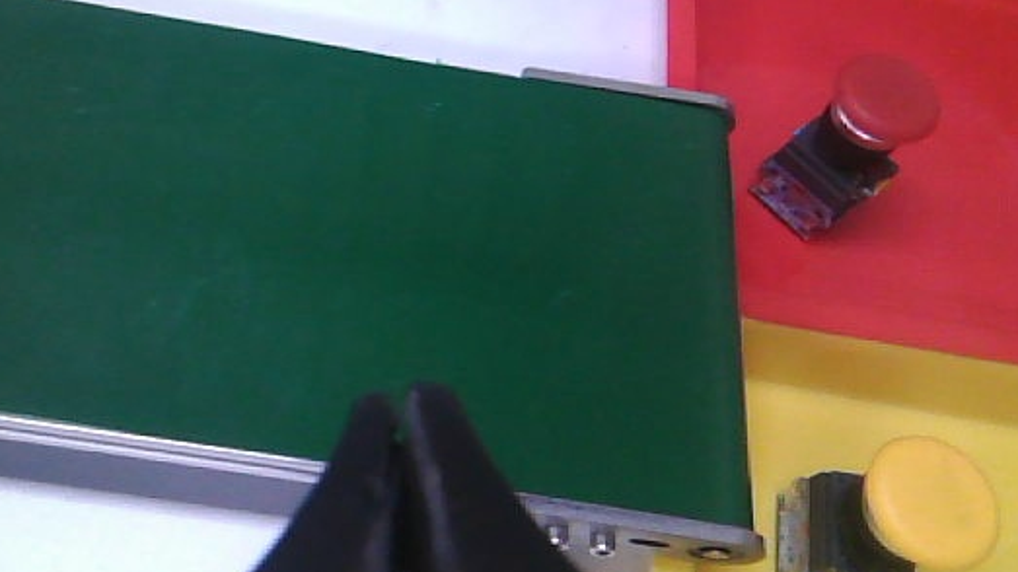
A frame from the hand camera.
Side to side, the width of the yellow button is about 38 mm.
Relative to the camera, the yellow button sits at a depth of 273 mm.
